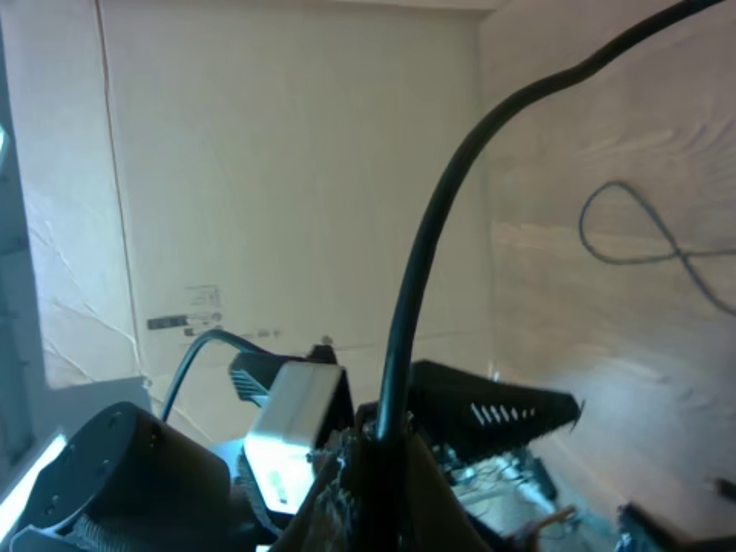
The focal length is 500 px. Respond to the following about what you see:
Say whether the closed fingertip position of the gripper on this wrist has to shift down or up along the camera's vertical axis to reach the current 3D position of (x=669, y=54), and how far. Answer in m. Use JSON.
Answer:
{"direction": "up", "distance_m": 0.269}

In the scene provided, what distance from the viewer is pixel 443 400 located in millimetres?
241

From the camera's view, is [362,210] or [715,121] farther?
[362,210]

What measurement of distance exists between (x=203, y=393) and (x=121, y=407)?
72.2 centimetres

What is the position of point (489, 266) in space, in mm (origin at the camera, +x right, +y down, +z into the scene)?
(249, -21, 1002)

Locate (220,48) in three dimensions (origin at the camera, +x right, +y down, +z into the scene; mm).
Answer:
(-250, -387, 852)

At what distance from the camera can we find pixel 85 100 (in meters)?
0.83

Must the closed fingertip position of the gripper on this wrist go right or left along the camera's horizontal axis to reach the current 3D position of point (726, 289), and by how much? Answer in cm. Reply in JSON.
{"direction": "right", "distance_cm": 35.1}

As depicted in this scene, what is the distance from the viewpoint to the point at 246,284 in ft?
2.98

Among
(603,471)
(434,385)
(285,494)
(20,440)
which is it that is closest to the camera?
(285,494)

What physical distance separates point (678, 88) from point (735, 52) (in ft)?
0.22

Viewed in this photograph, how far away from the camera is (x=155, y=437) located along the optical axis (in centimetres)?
22.0

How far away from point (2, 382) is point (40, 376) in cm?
20.3

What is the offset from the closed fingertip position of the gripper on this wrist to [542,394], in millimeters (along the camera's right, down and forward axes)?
(77, 21, 134)

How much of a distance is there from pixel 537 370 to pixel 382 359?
29.2 centimetres

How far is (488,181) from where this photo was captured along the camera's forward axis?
0.96 metres

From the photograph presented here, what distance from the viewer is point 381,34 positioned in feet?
2.94

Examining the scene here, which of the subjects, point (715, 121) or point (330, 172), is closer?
point (715, 121)

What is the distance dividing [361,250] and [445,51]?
406mm

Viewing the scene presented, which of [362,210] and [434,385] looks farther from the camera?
[362,210]

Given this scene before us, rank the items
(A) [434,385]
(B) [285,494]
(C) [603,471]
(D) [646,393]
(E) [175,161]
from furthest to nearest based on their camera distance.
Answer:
(E) [175,161] → (C) [603,471] → (D) [646,393] → (A) [434,385] → (B) [285,494]

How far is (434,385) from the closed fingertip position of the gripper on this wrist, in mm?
151

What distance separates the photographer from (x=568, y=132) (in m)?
0.69

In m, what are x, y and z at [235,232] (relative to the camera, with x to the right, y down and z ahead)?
(-0.233, -0.078, 0.895)

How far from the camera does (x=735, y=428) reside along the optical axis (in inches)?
18.91

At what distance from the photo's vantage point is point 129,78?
835 mm

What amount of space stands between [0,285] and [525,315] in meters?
3.32
